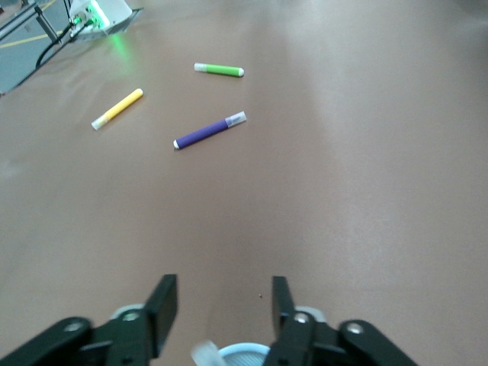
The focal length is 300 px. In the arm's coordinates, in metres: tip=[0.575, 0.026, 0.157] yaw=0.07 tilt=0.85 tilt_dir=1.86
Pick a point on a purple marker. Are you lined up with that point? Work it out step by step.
Purple marker: pixel (238, 118)
Spot straight below the gripper: (273, 349)
Gap right in the picture: about -0.032 m
Gap up in the picture: about 0.355 m
Picture right, in the arm's axes = (cos(yaw), sin(yaw)) = (cos(0.07), sin(0.07)) = (0.998, 0.070)
Picture up, in the arm's axes = (-sin(yaw), cos(yaw)) = (-0.070, 0.998)
Move = gap right * picture right + gap up * picture up = -0.032 * (0.998, 0.070) + 0.355 * (-0.070, 0.998) = (-0.057, 0.352) m
Target = tip + move = (0.575, 0.026) + (-0.057, 0.352) = (0.518, 0.378) m
Distance to move = sqrt((-0.057)^2 + 0.352^2) = 0.357 m
Lined up (within 0.02 m)? 0.357 >= 0.02, so no
